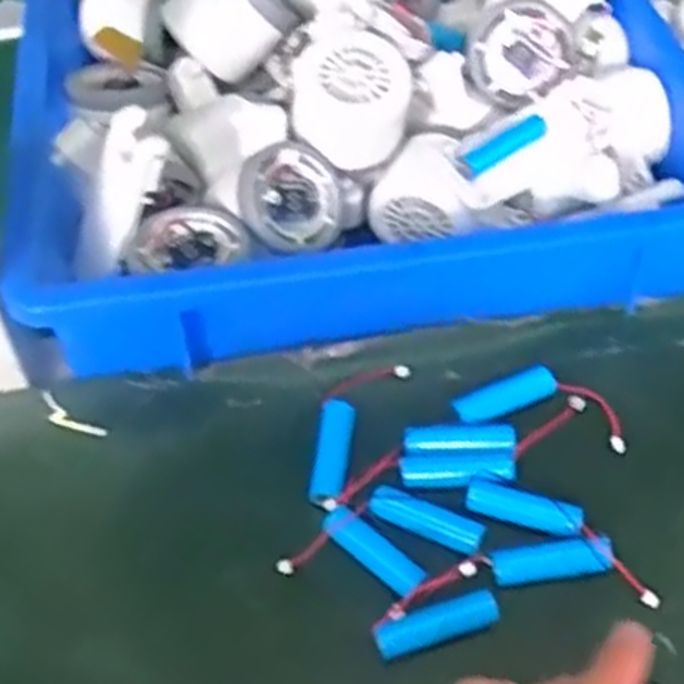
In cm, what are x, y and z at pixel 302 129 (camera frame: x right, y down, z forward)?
(-2.0, -10.9, 51.6)

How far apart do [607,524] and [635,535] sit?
1.3cm

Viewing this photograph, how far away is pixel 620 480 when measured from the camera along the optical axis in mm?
444

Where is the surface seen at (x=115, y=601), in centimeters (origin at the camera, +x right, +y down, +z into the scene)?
(-9.8, 11.3, 44.2)

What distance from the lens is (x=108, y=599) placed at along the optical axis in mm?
442

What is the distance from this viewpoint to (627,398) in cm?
47.5

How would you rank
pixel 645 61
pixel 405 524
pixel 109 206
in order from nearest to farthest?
1. pixel 405 524
2. pixel 109 206
3. pixel 645 61

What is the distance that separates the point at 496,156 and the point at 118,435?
0.750 feet

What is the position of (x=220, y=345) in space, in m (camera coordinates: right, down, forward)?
(-0.058, 0.002, 0.481)

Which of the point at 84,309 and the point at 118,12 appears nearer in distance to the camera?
the point at 84,309

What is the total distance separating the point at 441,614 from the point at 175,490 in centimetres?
14.2

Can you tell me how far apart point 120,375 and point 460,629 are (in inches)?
8.24

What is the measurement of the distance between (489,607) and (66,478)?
20.2 centimetres

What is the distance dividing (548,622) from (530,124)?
0.246 meters

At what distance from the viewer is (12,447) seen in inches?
18.55

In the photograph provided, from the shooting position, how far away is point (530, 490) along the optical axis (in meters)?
0.439

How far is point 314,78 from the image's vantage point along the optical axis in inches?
19.45

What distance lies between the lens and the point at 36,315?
44.0cm

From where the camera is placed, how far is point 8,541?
452mm

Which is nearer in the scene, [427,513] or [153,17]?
[427,513]

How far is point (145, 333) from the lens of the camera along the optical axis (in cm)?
46.2

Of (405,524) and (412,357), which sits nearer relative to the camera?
(405,524)

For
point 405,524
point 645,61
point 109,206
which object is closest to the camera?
point 405,524
